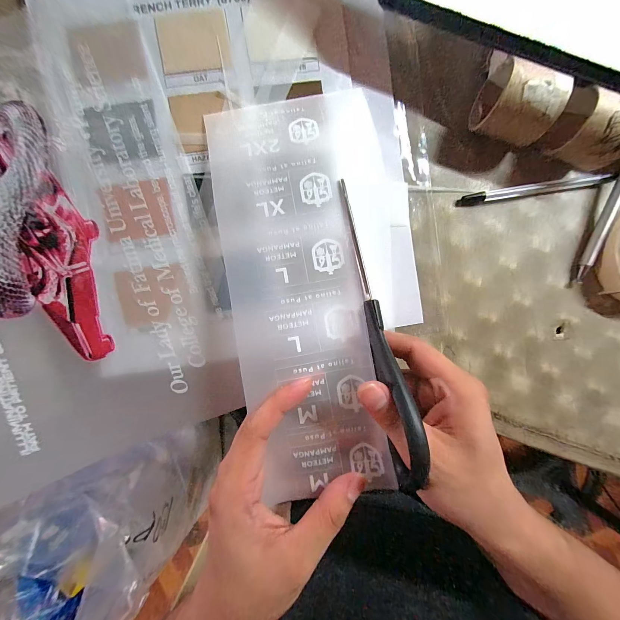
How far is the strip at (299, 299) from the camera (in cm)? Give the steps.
Endpoints: (310, 96), (367, 488)
Real size ≈ 26.3 cm
Apparent size = sqrt((367 - 310)^2 + (488 - 96)^2) = 396 px
Focal length ≈ 270 px
Distance = focal length * real size / apparent size = 270 * 26.3 / 396 = 17.9 cm
